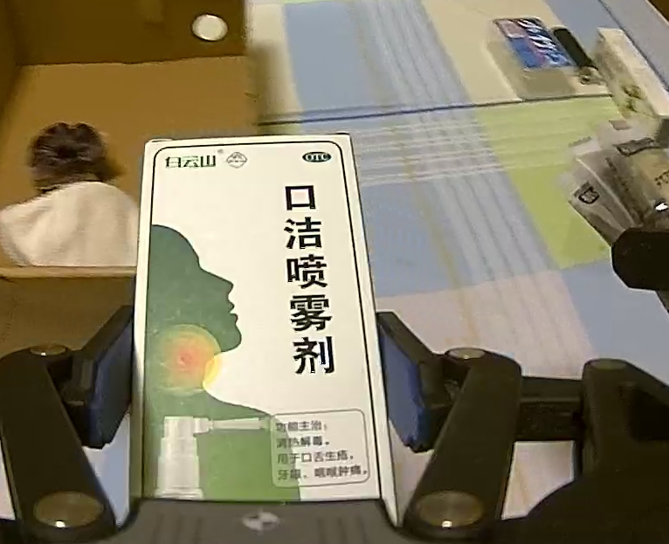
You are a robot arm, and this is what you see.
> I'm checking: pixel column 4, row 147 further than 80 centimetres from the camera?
No.
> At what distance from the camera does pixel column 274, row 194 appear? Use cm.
Its depth is about 15.7 centimetres.
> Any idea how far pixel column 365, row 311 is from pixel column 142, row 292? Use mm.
It's about 50 millimetres.
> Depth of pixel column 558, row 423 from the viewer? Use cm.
Depth: 9.6 centimetres.
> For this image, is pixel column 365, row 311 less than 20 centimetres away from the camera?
Yes.
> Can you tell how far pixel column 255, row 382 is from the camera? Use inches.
I'd say 5.3 inches.
